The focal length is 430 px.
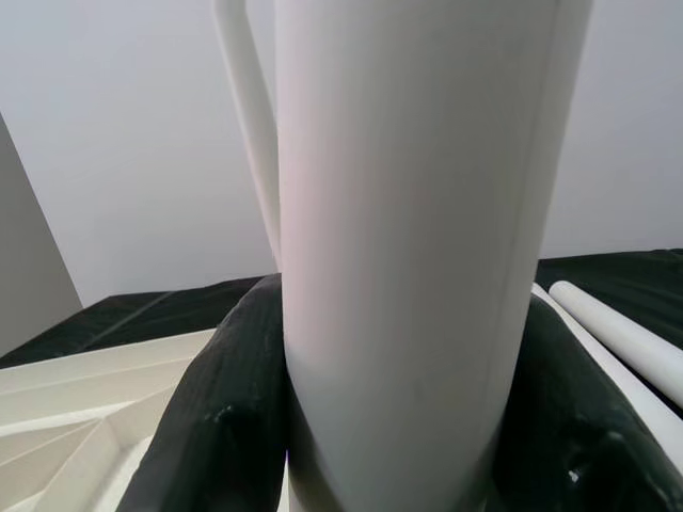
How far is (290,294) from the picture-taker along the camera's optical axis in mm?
62

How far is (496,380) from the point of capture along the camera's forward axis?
0.060 m

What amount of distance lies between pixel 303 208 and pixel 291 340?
1.9 cm

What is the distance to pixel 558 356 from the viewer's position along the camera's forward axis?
0.061m

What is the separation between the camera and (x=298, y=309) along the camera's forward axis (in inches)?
2.39

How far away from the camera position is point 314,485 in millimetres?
65

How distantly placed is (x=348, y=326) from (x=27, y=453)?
0.369m

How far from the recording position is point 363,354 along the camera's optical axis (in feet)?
0.185

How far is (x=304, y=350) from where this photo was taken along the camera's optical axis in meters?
0.061

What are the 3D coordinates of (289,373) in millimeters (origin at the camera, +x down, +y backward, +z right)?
(18, -64, -8)

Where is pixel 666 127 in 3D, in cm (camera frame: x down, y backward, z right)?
(-12.9, -45.4, 34.0)

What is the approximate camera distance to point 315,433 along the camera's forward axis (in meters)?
0.063

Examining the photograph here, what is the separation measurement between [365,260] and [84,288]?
877mm

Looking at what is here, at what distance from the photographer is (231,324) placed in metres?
0.067

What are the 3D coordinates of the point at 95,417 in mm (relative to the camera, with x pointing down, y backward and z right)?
(145, -374, -214)

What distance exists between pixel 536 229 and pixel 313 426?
0.136 ft

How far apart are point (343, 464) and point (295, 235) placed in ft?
0.109
